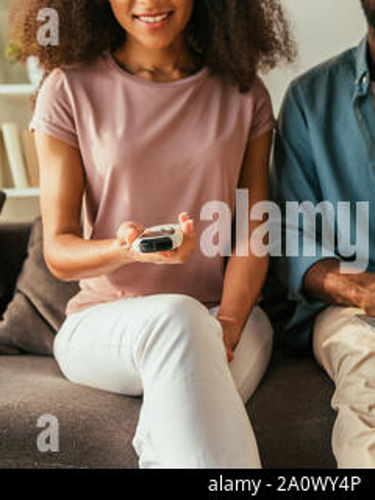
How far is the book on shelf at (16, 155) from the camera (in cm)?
240.4
